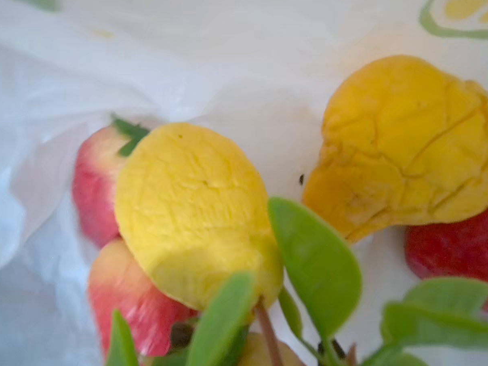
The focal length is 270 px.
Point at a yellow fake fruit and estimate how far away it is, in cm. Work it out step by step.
Location: (421, 148)
Edges: (383, 227), (448, 74)
Size in pixels = sqrt((448 - 383)**2 + (227 - 74)**2) = 166 px
Real size ~ 6.2 cm
Distance = focal length * real size / size in pixels = 270 * 6.2 / 166 = 10.1 cm
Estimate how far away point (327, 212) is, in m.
0.115
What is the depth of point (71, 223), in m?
0.170
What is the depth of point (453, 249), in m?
0.119
